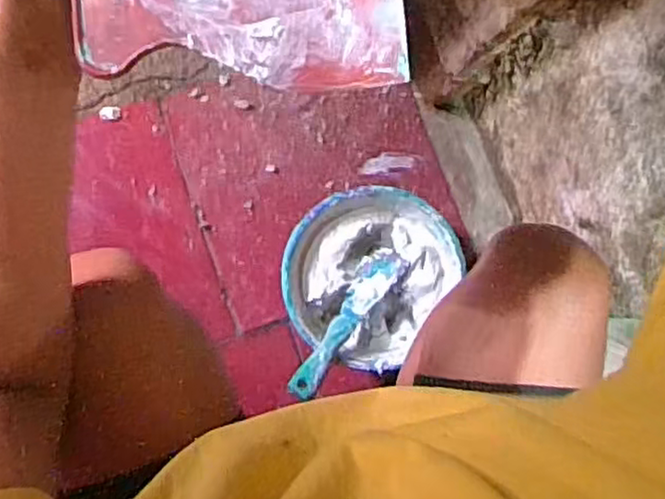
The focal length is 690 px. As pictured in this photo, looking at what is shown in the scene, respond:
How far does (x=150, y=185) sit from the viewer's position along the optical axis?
2.680 ft

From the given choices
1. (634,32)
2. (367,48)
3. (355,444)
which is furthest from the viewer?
(634,32)

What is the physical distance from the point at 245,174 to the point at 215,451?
20.11 inches

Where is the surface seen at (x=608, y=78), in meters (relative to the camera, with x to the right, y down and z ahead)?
(0.225, -0.140, 0.566)

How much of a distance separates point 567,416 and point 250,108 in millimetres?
606

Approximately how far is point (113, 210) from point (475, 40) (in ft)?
1.448

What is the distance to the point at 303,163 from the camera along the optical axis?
0.841m

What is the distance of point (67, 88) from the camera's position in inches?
13.93

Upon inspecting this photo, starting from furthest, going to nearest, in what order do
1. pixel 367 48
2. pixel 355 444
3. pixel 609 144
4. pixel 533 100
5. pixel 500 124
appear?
pixel 500 124, pixel 533 100, pixel 609 144, pixel 355 444, pixel 367 48

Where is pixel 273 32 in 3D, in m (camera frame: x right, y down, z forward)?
(-0.025, -0.093, 0.297)

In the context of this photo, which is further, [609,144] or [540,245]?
[609,144]

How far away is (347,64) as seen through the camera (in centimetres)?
29.3

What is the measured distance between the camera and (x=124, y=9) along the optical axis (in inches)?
11.95

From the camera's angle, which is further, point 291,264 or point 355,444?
point 291,264

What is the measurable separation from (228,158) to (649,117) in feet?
1.559

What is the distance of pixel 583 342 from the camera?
0.503 m

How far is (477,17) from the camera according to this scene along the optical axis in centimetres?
65.3

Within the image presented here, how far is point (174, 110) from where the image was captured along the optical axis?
0.829 metres

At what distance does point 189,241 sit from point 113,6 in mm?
523

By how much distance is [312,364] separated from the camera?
732 millimetres

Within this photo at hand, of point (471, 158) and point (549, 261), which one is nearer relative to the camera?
point (549, 261)

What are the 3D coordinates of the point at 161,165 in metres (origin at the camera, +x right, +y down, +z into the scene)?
(-0.203, -0.100, 0.823)

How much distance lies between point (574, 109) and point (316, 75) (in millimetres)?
410
